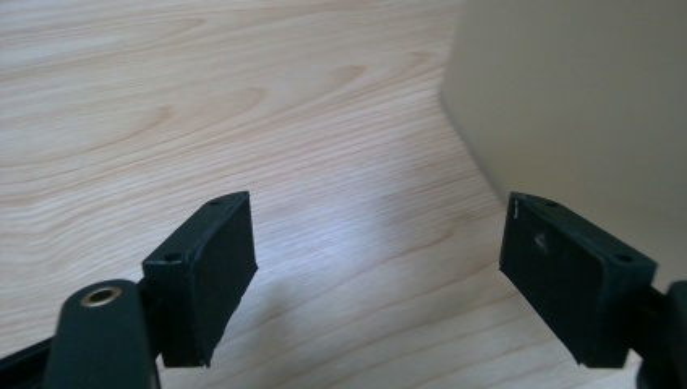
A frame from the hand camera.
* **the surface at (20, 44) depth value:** 0.173 m
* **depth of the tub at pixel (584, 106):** 0.095 m
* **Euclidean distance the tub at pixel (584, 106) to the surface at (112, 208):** 0.158 m
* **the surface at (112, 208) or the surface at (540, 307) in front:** The surface at (540, 307)
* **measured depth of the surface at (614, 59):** 0.084 m
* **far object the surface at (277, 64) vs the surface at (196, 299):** The surface at (277, 64)
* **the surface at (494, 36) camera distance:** 0.119 m
